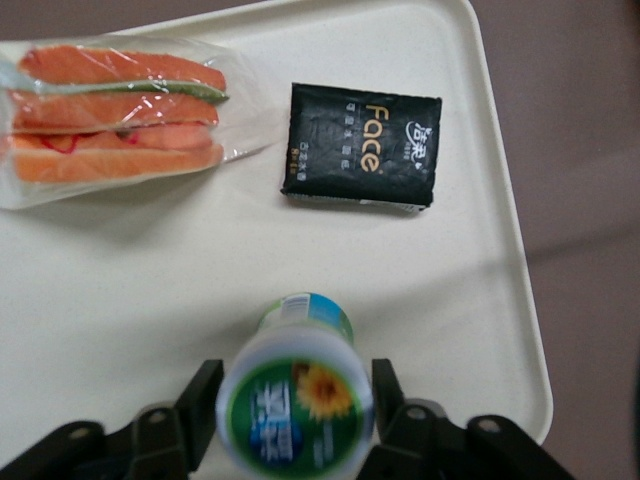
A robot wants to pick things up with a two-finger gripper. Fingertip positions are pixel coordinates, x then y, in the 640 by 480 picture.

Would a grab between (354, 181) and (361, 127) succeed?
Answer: No

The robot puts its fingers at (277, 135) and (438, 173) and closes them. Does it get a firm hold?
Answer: Yes

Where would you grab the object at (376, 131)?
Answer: [[350, 226], [365, 83]]

